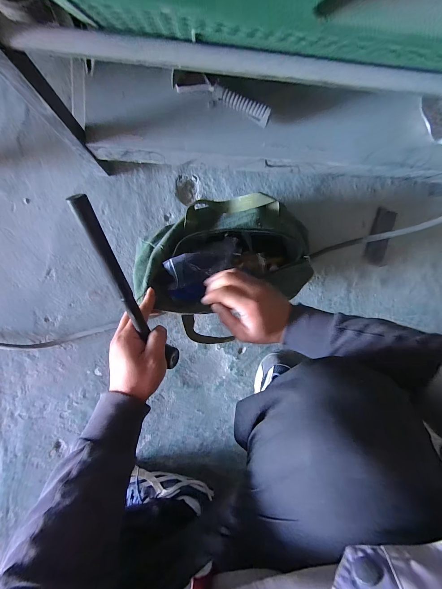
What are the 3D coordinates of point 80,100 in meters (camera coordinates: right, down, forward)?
(-0.218, -0.302, 0.389)

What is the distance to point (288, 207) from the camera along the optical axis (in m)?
0.56

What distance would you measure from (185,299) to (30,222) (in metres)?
0.37

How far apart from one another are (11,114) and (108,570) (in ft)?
2.40

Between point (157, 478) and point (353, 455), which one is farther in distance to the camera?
point (157, 478)

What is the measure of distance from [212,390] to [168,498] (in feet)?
0.70

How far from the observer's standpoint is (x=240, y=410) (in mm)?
280

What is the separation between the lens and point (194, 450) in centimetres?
58.3

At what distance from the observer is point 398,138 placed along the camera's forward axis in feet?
1.43

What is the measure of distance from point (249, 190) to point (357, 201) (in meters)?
0.26

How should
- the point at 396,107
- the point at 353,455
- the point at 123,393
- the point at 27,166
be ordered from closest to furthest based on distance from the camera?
the point at 353,455
the point at 123,393
the point at 396,107
the point at 27,166

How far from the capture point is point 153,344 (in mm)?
323

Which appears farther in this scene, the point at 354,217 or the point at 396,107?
the point at 354,217

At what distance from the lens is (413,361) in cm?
26.6

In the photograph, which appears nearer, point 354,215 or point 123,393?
point 123,393

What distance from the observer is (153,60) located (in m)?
0.23

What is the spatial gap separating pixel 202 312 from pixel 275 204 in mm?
231

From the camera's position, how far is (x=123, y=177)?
0.52 metres

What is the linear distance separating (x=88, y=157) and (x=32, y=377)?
46.3 cm

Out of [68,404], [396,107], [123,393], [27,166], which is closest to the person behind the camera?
[123,393]

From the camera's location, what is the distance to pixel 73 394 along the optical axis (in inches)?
21.41

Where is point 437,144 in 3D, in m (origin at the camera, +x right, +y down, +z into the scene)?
(0.383, -0.266, 0.441)

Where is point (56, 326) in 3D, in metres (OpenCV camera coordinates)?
(-0.349, 0.067, 0.530)
